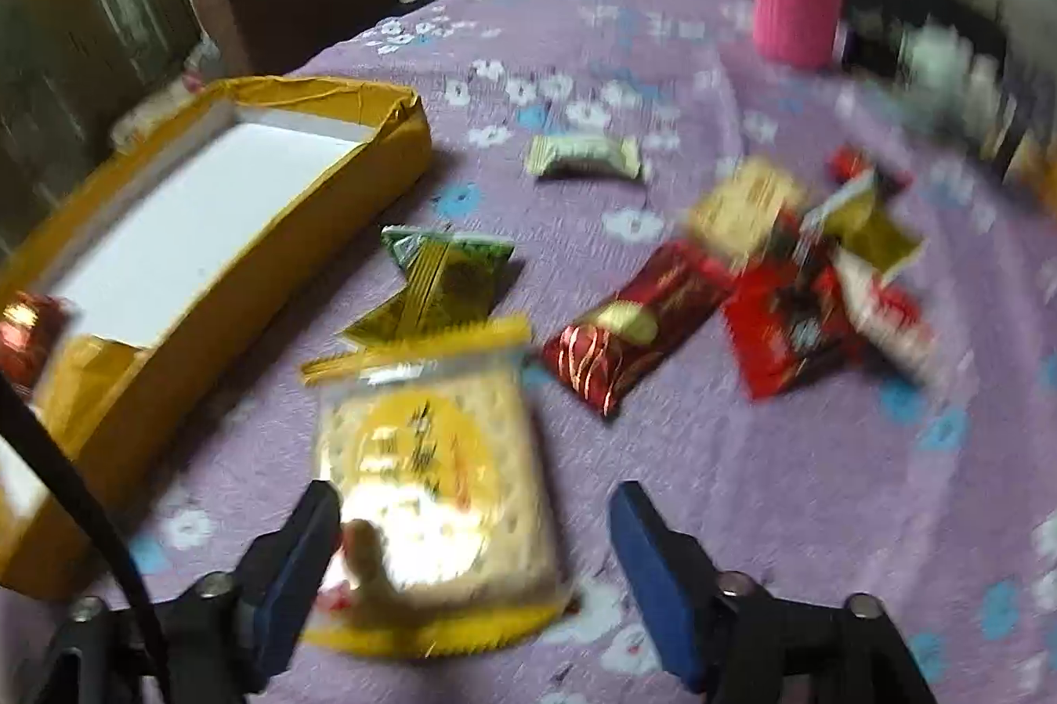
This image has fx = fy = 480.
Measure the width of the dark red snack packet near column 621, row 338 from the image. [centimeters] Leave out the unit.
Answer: 2.9
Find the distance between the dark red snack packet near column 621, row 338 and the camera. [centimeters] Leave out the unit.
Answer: 15.7
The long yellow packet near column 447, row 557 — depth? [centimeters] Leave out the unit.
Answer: 11.8
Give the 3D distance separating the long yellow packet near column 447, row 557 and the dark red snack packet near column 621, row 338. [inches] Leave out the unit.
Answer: 3.6
